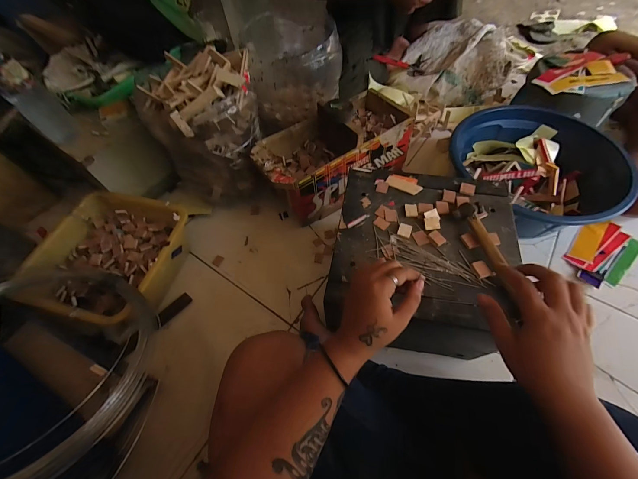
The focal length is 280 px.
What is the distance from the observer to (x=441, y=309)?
0.382 metres

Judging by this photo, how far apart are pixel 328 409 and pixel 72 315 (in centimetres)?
47.7

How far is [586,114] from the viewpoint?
705mm

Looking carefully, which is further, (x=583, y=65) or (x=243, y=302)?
(x=583, y=65)

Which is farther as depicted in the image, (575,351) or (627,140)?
(627,140)

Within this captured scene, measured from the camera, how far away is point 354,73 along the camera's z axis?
0.901 m

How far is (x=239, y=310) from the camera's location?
2.026ft

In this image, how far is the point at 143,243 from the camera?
2.001ft

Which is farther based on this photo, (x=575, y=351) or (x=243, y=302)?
(x=243, y=302)

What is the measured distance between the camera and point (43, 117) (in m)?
0.582

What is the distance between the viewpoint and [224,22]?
936 millimetres

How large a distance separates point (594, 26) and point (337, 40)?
5.612 feet

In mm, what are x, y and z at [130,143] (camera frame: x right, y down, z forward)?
(-452, -232, 665)

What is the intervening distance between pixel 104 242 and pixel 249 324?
36.8 centimetres

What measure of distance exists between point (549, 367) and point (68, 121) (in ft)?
3.068

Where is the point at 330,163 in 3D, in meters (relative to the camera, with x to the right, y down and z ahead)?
(0.026, -0.163, 0.595)

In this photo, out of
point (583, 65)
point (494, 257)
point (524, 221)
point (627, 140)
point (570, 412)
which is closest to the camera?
point (570, 412)

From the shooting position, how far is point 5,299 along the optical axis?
20.12 inches

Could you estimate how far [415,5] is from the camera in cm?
81.2

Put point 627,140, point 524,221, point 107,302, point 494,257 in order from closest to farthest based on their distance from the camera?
point 494,257
point 107,302
point 524,221
point 627,140

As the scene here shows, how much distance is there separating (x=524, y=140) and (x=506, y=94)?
37.5 centimetres

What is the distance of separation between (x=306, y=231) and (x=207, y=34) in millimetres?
628

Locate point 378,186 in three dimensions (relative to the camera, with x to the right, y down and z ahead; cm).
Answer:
(10.8, -9.7, 50.0)
